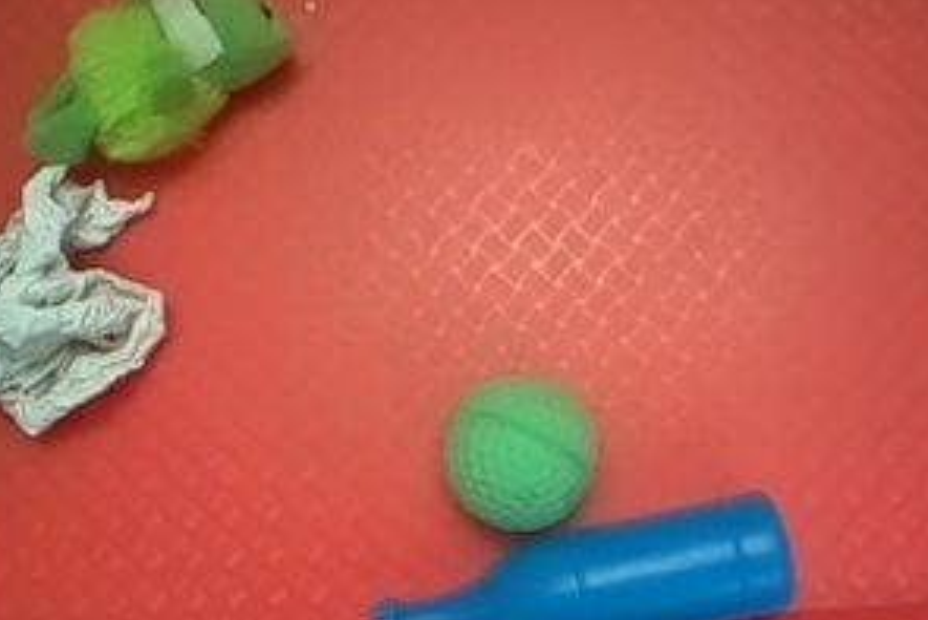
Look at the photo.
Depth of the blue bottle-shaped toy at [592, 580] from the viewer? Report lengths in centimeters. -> about 27 centimeters
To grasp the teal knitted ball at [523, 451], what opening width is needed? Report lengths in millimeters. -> about 40 millimeters
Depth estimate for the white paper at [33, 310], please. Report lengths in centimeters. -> about 27 centimeters
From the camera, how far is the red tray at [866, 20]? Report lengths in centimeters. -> about 30 centimeters
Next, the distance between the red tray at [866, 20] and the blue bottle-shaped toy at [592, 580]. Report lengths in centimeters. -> about 18 centimeters
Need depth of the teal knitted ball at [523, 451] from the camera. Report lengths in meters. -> about 0.27 meters
